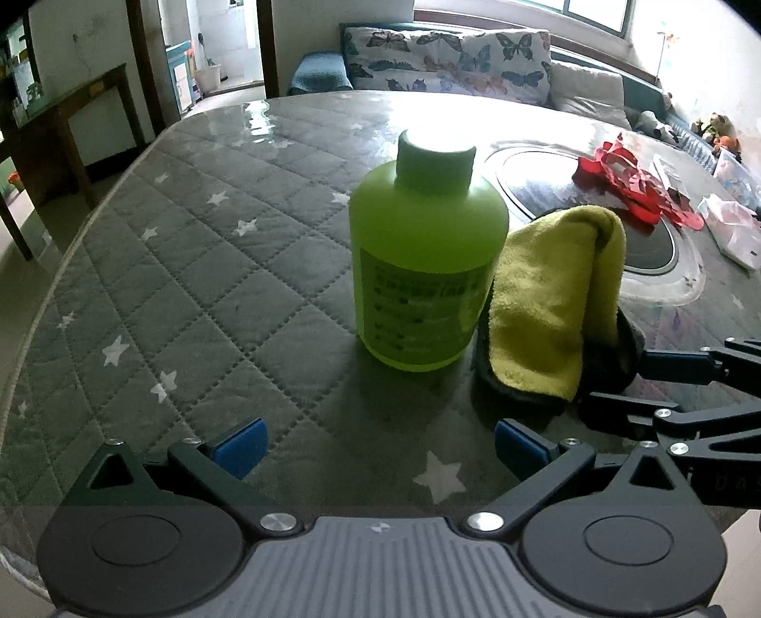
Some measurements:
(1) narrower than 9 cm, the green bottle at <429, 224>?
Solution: Yes
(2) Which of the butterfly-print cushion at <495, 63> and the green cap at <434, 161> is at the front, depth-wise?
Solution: The green cap
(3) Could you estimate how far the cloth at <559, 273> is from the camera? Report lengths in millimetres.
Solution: About 182 mm
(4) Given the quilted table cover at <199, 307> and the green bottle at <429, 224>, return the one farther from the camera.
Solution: The quilted table cover
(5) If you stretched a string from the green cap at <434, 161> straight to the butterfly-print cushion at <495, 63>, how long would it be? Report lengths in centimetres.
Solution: About 188.2 cm
